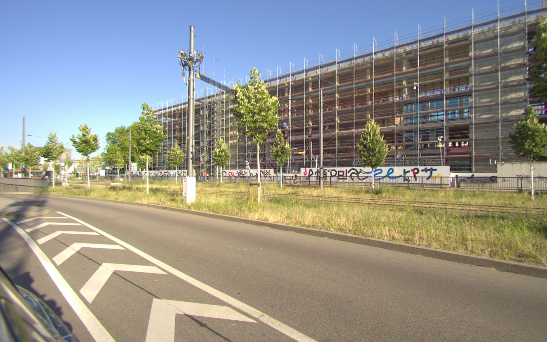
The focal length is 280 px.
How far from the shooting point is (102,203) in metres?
16.2

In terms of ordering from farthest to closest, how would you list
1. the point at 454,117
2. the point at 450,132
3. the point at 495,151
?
the point at 450,132 > the point at 454,117 > the point at 495,151

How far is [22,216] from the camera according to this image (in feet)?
34.4

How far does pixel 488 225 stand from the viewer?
7.56 m

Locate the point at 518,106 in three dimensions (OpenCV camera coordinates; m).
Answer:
(29.86, -7.37, 34.03)

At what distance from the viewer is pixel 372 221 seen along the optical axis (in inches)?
336

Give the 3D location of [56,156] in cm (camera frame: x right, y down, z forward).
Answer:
(-2357, -153, 3156)

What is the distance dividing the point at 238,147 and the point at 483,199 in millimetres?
49597

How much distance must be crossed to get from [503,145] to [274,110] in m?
36.1

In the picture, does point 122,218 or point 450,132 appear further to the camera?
point 450,132

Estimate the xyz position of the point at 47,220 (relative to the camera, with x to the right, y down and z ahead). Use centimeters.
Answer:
(-761, 167, 974)

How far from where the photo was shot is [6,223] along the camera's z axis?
30.5 feet

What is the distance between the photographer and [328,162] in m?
49.3

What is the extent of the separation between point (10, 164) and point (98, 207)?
43623mm

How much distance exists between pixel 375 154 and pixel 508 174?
1732cm

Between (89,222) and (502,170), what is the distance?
122ft

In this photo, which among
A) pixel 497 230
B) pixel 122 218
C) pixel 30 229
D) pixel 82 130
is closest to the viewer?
pixel 497 230

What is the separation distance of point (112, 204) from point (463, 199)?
20.3 metres

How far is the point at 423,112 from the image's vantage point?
38.8m

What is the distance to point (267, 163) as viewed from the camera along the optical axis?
56016 millimetres

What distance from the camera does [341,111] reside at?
46.6 meters

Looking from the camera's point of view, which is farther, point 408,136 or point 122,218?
point 408,136

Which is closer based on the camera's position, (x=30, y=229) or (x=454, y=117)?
(x=30, y=229)
